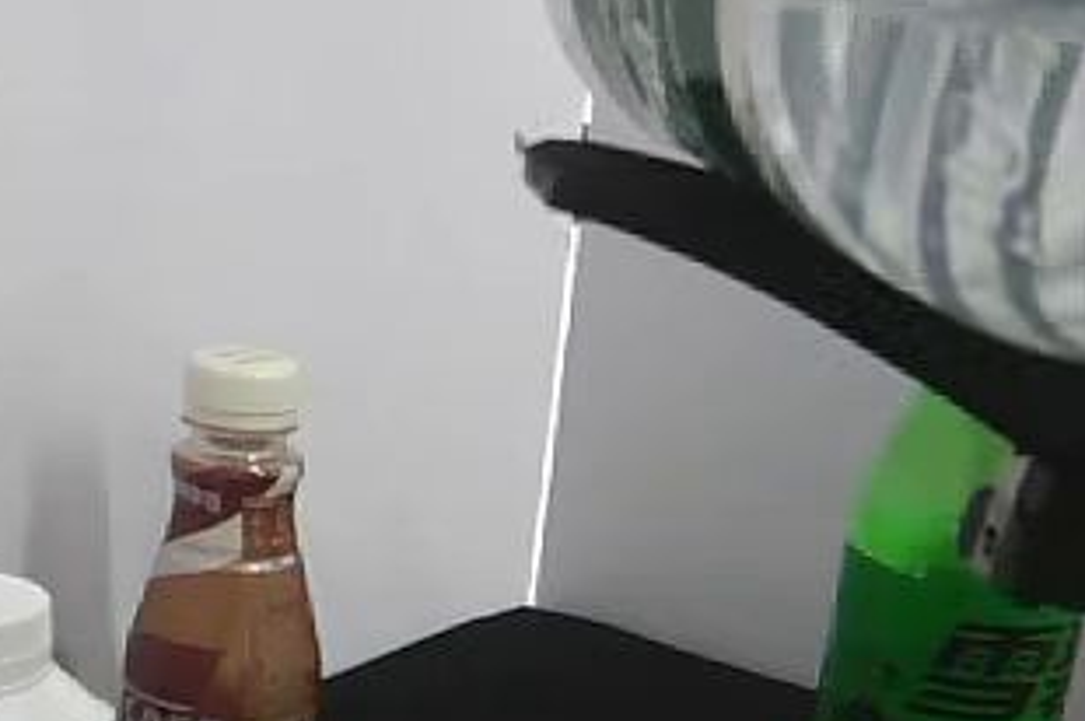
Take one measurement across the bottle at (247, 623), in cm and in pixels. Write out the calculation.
True size ~ 5.1 cm
Edges: (136, 619), (311, 626)
Size in pixels = sqrt((311 - 136)**2 + (626 - 619)**2) = 175 px
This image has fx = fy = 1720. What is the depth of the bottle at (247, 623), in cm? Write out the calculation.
Distance = focal length * true size / size in pixels = 1720 * 5.1 / 175 = 50.1 cm
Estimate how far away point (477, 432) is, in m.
0.766
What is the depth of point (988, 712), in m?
0.426
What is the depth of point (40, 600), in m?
0.415
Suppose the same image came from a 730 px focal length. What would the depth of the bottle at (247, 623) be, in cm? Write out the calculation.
Distance = focal length * true size / size in pixels = 730 * 5.1 / 175 = 21.3 cm
